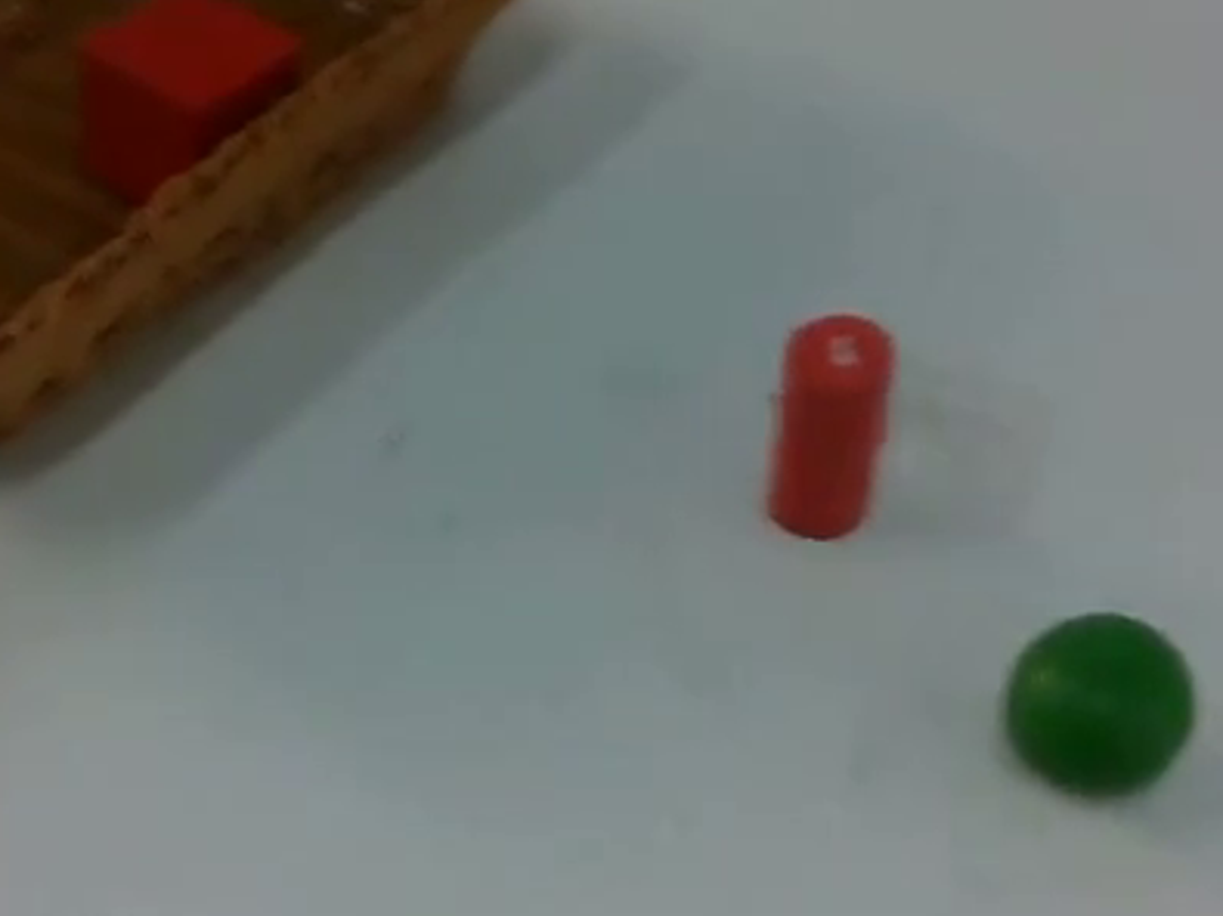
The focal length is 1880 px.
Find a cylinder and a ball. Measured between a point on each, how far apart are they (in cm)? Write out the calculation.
Cylinder: pixel (822, 456), depth: about 50.0 cm
Ball: pixel (1097, 694), depth: about 44.3 cm
Gap in the image plane: about 8.0 cm
Depth gap = 50.0 - 44.3 = 5.7 cm
Distance = sqrt(gap in the image plane^2 + depth gap^2) = sqrt(8.0^2 + 5.7^2) = 9.8 cm
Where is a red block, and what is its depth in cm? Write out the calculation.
Position in the image: (184, 69)
Edge pixels: (81, 146), (252, 13)
Size in pixels = sqrt((252 - 81)^2 + (146 - 13)^2) = 217 px
Actual size: about 6.9 cm
Distance = focal length * actual size / size in pixels = 1880 * 6.9 / 217 = 59.8 cm
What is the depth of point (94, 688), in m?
0.500
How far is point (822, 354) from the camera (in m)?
0.484
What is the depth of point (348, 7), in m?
0.685
